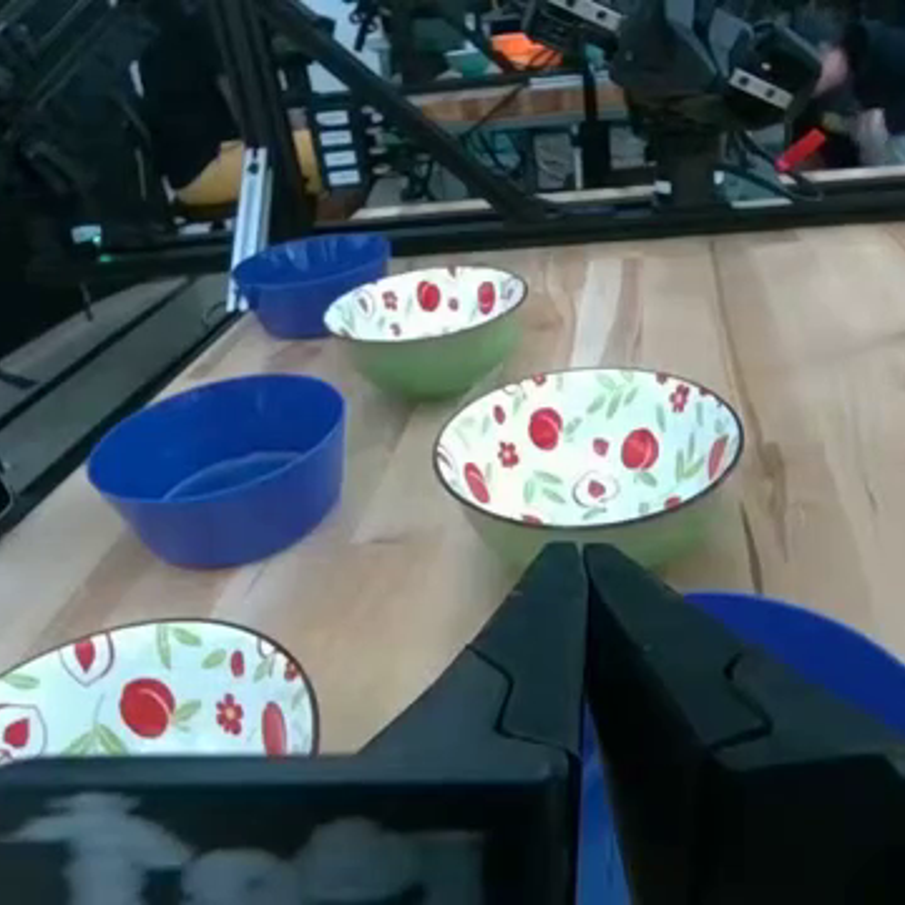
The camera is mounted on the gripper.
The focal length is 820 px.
Q: Were the cobalt blue mini bowl at (217,468) exchanged with an item placed at the very middle of the picture, in which direction, left or right, would the item be carried?
A: Left
Q: Suppose the cobalt blue mini bowl at (217,468) gets flicked horizontally so it crosses the whole picture before leaving. Does it go left or right?
A: Right
